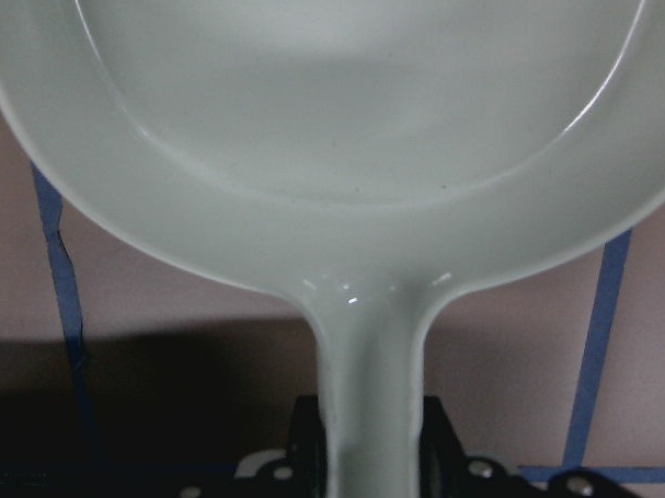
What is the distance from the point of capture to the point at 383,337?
145 millimetres

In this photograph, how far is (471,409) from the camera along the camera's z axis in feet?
0.803

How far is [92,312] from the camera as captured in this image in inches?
9.10

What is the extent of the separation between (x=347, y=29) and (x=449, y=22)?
34 mm

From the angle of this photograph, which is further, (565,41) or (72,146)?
(565,41)

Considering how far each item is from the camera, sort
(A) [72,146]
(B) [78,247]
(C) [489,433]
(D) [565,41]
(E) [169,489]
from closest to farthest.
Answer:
(E) [169,489] < (A) [72,146] < (D) [565,41] < (B) [78,247] < (C) [489,433]

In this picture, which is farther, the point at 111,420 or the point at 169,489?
the point at 111,420

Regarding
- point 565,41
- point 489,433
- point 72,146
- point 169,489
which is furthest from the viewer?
point 489,433

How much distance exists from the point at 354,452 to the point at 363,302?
0.041 m

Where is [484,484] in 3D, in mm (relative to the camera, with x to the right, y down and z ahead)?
(32, 50, 108)

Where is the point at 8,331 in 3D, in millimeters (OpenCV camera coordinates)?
(-150, 38, 235)

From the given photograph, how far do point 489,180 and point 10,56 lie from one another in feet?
0.498

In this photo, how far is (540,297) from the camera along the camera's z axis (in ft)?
0.737

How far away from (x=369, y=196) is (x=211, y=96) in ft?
0.217

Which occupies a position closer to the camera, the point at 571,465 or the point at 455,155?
the point at 455,155

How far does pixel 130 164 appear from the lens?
0.162 meters

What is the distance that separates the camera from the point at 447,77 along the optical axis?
0.178m

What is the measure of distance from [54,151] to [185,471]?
186 millimetres

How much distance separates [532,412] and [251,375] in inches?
5.33

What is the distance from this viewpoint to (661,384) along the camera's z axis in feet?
0.781

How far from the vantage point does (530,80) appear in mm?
175

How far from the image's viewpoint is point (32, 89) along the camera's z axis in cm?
14.0

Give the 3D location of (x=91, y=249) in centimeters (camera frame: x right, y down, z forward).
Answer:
(-10.5, 0.0, 22.1)
